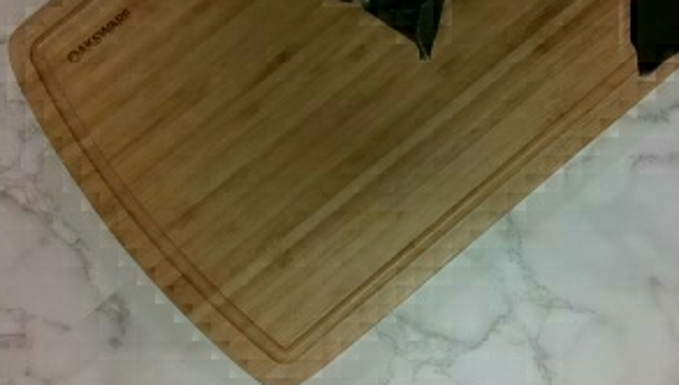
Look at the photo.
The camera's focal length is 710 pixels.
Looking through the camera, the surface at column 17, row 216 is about 480 millimeters away.
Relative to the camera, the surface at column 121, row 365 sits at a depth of 464 millimeters.
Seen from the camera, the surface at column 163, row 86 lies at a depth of 464 millimeters.
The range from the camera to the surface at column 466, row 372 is 442 millimeters.
